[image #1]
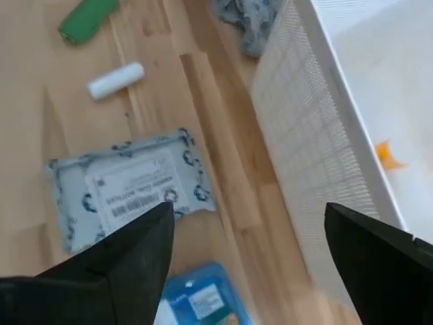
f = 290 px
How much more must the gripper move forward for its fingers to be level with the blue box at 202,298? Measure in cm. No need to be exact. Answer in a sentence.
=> Along the gripper's pointing direction, the blue box at 202,298 lies ahead of the fingertips by 16 cm.
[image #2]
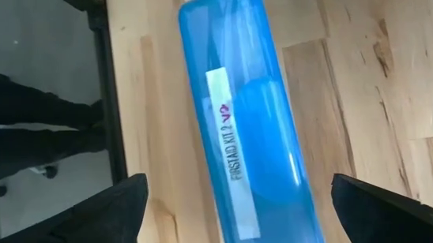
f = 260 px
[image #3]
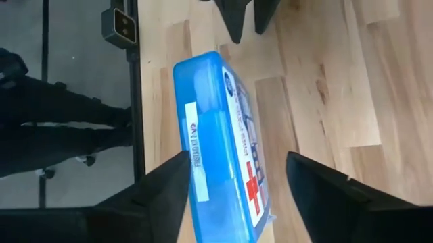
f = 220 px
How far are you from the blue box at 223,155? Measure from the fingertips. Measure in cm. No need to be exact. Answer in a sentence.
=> The blue box at 223,155 lies roughly 5 cm from the fingertips.
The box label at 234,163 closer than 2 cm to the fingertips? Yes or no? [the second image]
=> Yes.
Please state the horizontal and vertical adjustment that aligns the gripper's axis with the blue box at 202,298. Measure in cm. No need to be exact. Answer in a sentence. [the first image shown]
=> The sideways and vertical offset from the gripper's axis to the blue box at 202,298 is 4 cm left and 20 cm down.
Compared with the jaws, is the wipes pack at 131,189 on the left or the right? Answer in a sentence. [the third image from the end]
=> Relative to the end effector, the wipes pack at 131,189 falls on the left.
